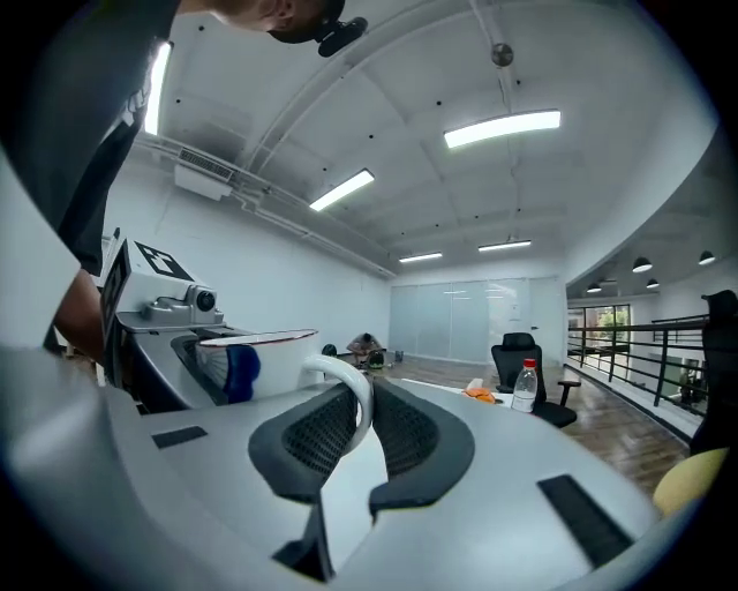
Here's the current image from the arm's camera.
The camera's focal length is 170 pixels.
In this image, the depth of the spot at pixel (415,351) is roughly 5.17 m.
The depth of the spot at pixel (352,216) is 4.41 m.
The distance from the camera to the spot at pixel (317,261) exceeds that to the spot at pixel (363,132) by 2.20 m.
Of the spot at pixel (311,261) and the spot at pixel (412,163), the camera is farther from the spot at pixel (311,261).
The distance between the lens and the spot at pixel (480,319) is 4.23 m.
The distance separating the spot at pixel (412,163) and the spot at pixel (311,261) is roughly 3.01 m.
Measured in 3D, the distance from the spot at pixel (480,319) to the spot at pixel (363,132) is 4.94 m.
